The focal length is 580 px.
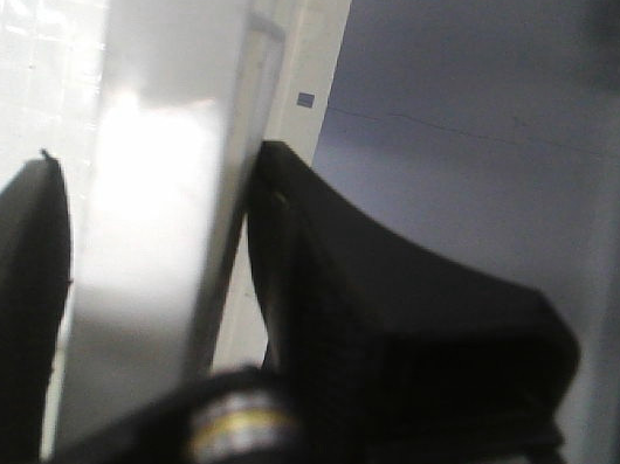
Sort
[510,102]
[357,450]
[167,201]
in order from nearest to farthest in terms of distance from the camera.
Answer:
[357,450]
[167,201]
[510,102]

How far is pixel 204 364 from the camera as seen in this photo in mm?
105

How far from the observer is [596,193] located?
3.193 feet

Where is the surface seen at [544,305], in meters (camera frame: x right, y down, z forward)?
(0.026, 0.008, 0.065)

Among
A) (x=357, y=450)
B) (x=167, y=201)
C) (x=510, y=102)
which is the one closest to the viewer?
(x=357, y=450)

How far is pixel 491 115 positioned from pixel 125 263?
900 mm

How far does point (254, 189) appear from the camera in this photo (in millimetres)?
121

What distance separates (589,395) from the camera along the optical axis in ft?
3.388

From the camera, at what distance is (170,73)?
87 millimetres

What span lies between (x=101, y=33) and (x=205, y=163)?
0.673 ft

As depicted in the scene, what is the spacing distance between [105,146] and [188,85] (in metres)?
0.017

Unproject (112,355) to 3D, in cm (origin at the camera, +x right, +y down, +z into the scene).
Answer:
(-3.2, 2.0, 9.6)

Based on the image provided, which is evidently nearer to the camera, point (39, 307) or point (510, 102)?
point (39, 307)

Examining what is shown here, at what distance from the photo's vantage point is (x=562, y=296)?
3.380ft

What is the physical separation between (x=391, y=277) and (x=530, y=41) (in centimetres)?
99.2

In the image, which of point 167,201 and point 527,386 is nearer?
point 527,386

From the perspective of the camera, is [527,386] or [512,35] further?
[512,35]

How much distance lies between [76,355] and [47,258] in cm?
1.8

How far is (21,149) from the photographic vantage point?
27.7 centimetres

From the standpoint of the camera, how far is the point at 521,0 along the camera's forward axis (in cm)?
96.5

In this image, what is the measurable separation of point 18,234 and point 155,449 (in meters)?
0.047

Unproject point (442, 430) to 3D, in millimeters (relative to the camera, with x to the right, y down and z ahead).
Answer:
(14, 21, 63)

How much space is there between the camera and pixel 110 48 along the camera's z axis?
8.7 centimetres
